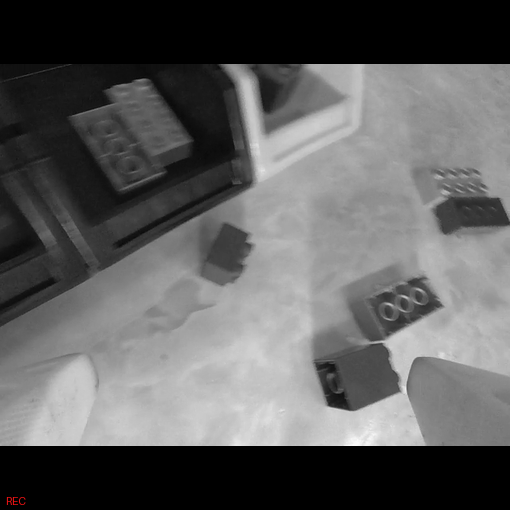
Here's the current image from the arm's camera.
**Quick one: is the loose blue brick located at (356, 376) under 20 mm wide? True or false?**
false

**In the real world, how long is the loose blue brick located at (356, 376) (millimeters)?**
Estimated 48 mm.

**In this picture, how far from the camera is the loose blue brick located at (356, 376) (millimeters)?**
It's roughly 192 mm from the lens.

